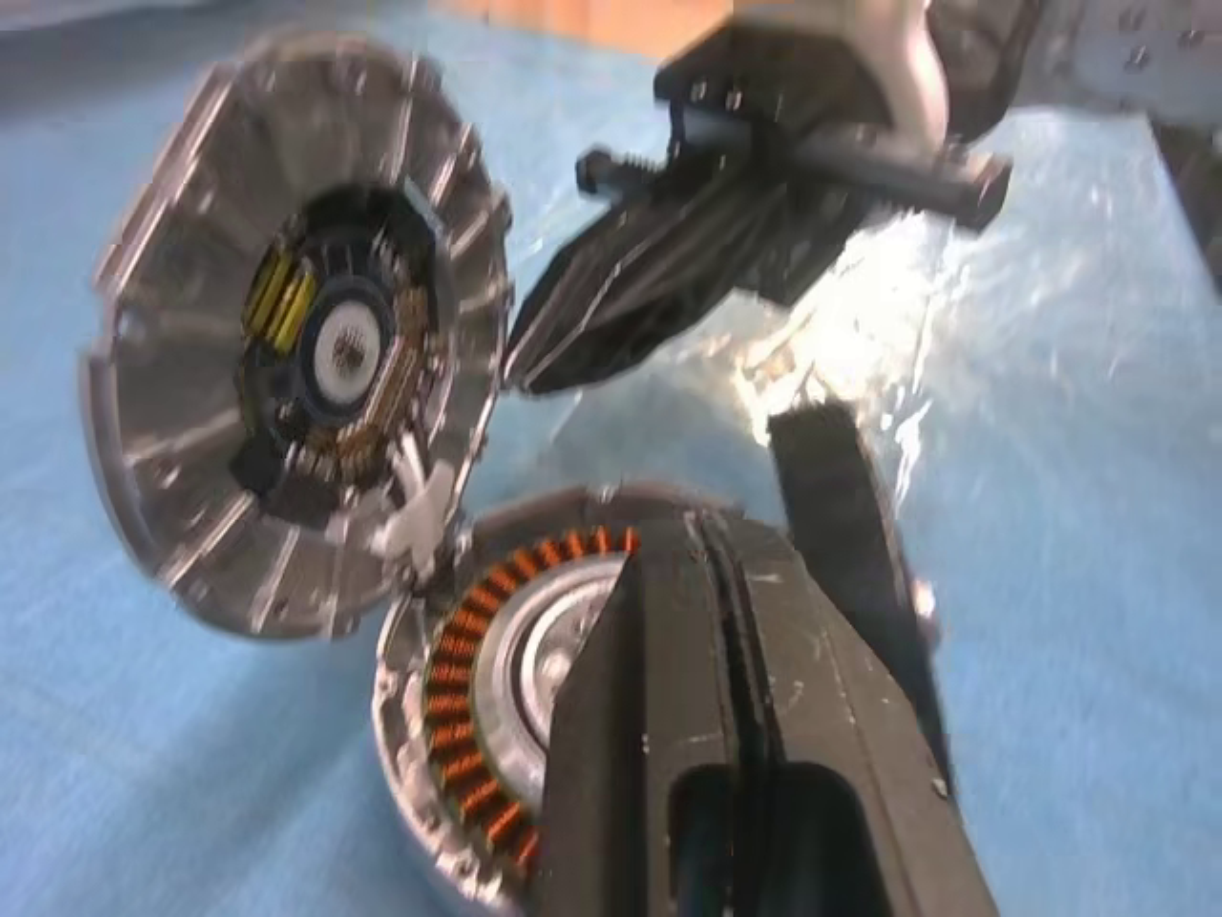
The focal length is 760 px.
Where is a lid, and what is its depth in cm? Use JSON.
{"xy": [291, 373], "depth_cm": 10.8}
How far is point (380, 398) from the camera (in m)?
0.131
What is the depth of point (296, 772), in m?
0.153
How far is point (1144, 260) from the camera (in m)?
0.386
